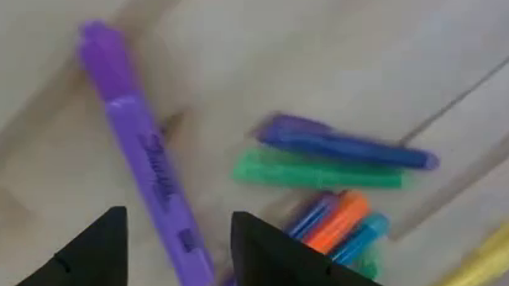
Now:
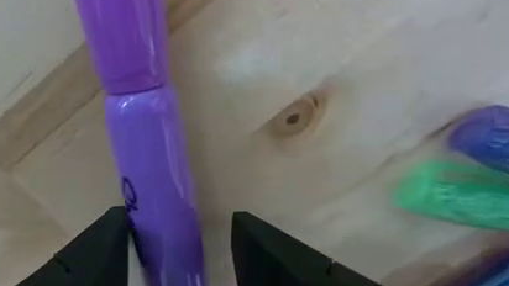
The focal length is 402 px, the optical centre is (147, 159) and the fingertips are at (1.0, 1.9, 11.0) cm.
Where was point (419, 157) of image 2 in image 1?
[244, 148]
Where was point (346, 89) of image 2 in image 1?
[194, 113]
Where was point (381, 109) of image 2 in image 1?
[216, 121]
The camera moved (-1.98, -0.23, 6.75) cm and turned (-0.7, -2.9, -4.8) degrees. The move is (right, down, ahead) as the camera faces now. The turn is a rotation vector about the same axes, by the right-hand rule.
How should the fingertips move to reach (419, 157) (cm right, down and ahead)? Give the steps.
Match in image 1: (244, 148)
Lens distortion: small
Without the rotation = (244, 148) rotated by (0.7, 2.9, 4.8) degrees = (267, 152)
Parallax in x = 267 − 419 = -152 px
Pixels from centre = 267 − 147 = 120 px
Depth = (focal length × move right − pixels from centre × move ahead) ÷ parallax = (402 × (-1.98) − 120 × 6.75) ÷ (-152) = (-795.96 − 810) ÷ (-152) = -1605.96 ÷ (-152) = 10.6 cm
Right of the camera = (x − centre x) × depth ÷ focal length = (419 − 147) × 10.6 ÷ 402 = 7.2 cm
Down from the camera = (y − centre y) × depth ÷ focal length = (157 − 159) × 10.6 ÷ 402 = -0.1 cm
Offset = (right, down, depth) − fingertips = (7.2, -0.1, 10.6) − (1.0, 1.9, 11.0) = (6.2, -2.0, -0.4) cm
Between the fingers? no
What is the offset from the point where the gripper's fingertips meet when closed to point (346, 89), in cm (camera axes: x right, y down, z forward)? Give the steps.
Match in image 1: (194, 113)
Lens distortion: small
Without the rotation = (194, 113) rotated by (0.7, 2.9, 4.8) degrees = (219, 113)
Parallax in x = 219 − 346 = -127 px
Pixels from centre = 219 − 147 = 72 px
Depth = (focal length × move right − pixels from centre × move ahead) ÷ parallax = (402 × (-1.98) − 72 × 6.75) ÷ (-127) = (-795.96 − 486) ÷ (-127) = -1281.96 ÷ (-127) = 10.1 cm
Right of the camera = (x − centre x) × depth ÷ focal length = (346 − 147) × 10.1 ÷ 402 = 5.0 cm
Down from the camera = (y − centre y) × depth ÷ focal length = (89 − 159) × 10.1 ÷ 402 = -1.8 cm
Offset = (right, down, depth) − fingertips = (5.0, -1.8, 10.1) − (1.0, 1.9, 11.0) = (4.0, -3.7, -0.9) cm
Between the fingers? no
